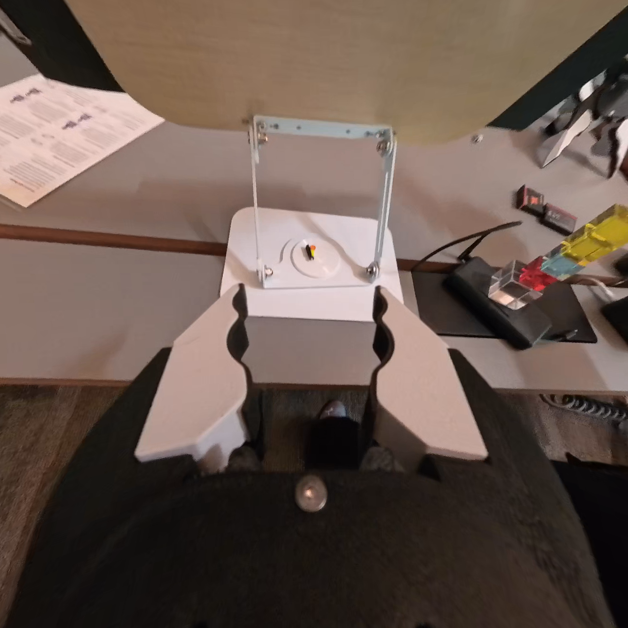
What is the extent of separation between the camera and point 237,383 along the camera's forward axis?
0.077m

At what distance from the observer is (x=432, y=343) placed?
0.093 metres

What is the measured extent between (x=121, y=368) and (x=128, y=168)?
0.960 feet

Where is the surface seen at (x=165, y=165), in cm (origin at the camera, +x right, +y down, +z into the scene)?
(-21.9, -21.9, 38.7)

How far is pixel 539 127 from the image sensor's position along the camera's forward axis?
603mm

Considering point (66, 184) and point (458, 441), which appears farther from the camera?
point (66, 184)

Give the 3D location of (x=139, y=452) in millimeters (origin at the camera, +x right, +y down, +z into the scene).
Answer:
(-40, 32, 60)

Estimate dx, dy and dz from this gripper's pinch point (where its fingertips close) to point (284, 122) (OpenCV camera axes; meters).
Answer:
(-0.029, -0.169, 0.102)

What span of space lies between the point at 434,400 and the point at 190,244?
0.343 m

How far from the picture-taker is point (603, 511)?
217 mm

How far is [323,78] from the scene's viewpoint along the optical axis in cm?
21.0

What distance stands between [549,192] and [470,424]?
25.36 inches

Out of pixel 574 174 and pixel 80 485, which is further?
pixel 574 174

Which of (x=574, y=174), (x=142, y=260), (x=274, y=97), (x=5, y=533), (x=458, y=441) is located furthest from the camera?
(x=5, y=533)

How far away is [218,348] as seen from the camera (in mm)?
90

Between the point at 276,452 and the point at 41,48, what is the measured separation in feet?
3.078

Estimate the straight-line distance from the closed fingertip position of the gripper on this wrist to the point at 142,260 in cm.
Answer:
26.8

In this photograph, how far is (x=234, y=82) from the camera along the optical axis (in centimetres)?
20.9

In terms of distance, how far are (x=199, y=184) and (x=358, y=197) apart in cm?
23.9

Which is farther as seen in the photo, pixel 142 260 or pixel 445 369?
pixel 142 260

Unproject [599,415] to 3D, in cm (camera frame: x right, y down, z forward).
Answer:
(72.3, 25.7, 66.7)

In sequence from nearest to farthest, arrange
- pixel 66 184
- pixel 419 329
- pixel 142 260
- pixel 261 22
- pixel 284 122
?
pixel 419 329, pixel 261 22, pixel 284 122, pixel 142 260, pixel 66 184

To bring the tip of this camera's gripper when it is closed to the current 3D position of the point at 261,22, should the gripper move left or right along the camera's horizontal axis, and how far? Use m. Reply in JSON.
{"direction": "left", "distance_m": 0.034}

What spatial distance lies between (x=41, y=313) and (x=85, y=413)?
782 mm

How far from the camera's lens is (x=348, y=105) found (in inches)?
9.39

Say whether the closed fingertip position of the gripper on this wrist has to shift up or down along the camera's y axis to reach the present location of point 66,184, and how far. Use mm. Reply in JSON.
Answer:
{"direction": "up", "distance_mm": 155}

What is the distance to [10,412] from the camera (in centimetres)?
80.8
